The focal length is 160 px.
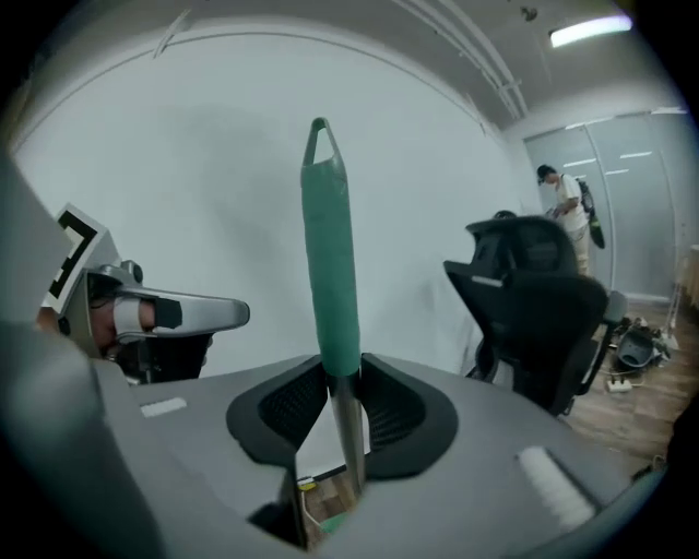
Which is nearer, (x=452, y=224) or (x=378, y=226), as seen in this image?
(x=378, y=226)

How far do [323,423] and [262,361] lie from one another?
0.331 m

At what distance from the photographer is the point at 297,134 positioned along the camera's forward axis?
40.9 cm

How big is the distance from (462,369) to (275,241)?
1.278 meters

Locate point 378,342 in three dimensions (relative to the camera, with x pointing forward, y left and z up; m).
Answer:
(0.566, -0.107, -0.236)

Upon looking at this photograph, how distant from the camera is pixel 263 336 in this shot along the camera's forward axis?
0.404 m

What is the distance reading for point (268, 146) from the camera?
14.85 inches

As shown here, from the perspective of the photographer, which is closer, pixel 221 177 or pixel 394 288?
pixel 221 177

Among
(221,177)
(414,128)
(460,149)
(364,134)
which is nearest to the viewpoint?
(221,177)

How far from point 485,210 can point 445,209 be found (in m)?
0.573

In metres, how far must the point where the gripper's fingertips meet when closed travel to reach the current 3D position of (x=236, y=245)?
0.401

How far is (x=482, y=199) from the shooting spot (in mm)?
922

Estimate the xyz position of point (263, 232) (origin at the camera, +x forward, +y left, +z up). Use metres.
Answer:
(0.394, 0.220, 0.116)

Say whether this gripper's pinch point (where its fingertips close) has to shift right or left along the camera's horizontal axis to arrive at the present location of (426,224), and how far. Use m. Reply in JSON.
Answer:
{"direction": "right", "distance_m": 0.340}

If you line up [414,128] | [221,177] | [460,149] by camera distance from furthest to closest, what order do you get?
[460,149] → [414,128] → [221,177]

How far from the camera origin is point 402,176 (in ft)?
1.943

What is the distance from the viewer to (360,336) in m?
0.533

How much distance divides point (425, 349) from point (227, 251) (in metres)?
0.834

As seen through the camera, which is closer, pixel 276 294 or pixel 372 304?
pixel 276 294

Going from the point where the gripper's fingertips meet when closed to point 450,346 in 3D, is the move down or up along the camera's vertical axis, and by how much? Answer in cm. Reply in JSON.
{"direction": "down", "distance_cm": 33.1}

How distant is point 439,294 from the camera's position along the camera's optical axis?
705mm

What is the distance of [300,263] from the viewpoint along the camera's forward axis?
442 mm

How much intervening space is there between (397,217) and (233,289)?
575mm

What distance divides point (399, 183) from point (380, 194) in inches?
4.63

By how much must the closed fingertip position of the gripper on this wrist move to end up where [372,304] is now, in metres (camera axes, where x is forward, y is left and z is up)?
(0.440, -0.088, -0.039)

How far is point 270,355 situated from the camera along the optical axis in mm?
412

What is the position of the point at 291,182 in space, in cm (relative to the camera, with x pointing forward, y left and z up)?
(41.6, 16.2, 26.4)
